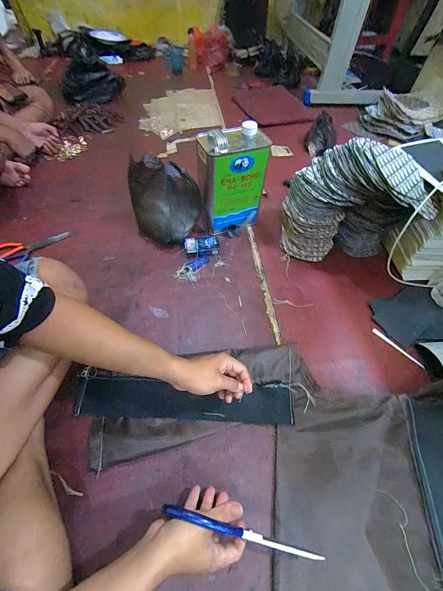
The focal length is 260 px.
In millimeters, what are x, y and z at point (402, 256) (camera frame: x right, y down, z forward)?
(478, -102, 687)

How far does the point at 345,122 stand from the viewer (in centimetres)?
132.7

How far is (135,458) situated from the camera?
464 millimetres

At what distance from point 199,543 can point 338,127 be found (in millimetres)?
1675

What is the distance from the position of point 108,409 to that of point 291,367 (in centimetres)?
36.5

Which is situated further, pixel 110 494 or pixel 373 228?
pixel 373 228

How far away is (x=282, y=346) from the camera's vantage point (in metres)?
0.56

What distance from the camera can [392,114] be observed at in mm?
1209

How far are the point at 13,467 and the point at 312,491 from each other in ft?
1.57

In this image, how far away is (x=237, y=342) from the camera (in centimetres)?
60.3

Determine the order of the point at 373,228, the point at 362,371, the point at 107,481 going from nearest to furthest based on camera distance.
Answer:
the point at 107,481, the point at 362,371, the point at 373,228

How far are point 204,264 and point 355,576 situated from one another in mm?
656

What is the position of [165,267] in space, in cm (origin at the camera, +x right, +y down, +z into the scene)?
(-15.4, -7.8, 71.6)

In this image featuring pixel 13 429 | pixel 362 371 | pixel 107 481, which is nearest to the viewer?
pixel 13 429

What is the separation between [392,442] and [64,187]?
125.6 cm

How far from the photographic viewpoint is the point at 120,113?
139.9 cm

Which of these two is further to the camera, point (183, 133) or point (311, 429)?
point (183, 133)

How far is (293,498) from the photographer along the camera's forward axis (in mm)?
443

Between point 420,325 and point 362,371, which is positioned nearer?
point 362,371

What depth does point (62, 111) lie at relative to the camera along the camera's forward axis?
52.98 inches

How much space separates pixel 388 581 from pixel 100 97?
2.12 m

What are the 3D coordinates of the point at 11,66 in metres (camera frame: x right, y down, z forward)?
(-1.489, -1.623, 1.843)

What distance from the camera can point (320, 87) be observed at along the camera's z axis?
55.77 inches
